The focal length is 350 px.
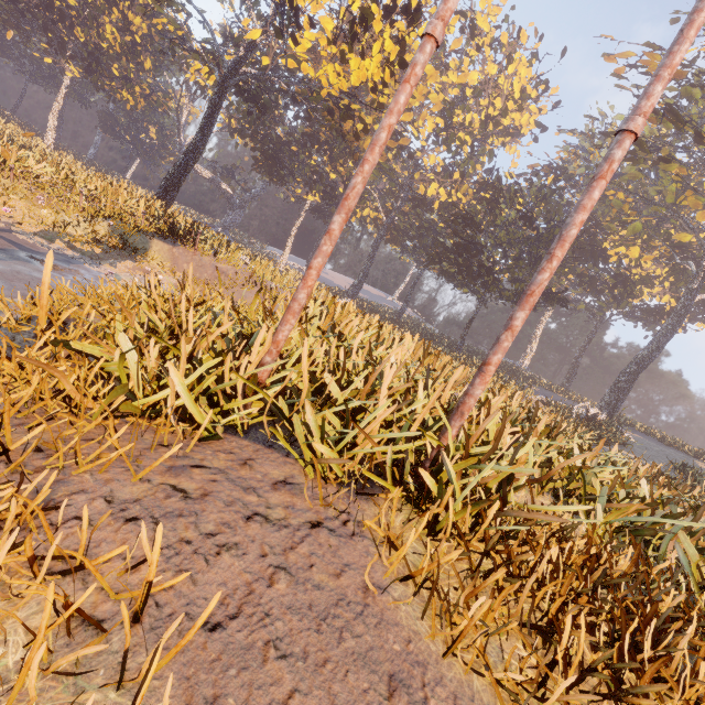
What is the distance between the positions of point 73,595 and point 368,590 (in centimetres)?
158

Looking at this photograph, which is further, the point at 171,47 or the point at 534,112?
the point at 534,112

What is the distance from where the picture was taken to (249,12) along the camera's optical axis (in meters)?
21.0

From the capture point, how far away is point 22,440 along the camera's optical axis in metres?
2.27

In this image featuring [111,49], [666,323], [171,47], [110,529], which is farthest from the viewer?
[111,49]

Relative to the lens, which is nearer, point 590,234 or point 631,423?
point 631,423

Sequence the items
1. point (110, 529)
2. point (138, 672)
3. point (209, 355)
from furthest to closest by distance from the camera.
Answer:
1. point (209, 355)
2. point (110, 529)
3. point (138, 672)

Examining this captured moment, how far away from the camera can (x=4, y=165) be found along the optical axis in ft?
41.8

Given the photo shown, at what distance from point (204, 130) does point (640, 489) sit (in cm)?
2884

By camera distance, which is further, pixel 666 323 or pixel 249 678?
pixel 666 323

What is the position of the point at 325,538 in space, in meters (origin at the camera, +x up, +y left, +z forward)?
(-1.37, 0.20, 2.60)

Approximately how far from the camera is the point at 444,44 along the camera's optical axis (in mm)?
38656

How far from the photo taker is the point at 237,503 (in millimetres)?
2650

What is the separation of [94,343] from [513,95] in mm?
46338

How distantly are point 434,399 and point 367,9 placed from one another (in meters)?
23.4

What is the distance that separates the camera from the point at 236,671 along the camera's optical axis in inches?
62.5

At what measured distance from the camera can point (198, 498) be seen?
8.42ft

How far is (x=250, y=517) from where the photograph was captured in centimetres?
257

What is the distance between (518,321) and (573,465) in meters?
3.78

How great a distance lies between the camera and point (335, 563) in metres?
2.37

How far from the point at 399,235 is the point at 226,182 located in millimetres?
34505

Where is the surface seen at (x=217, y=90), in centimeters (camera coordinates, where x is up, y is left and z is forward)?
(1735, 895, 2338)

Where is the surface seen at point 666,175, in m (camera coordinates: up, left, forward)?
(12.94, -23.02, 25.80)
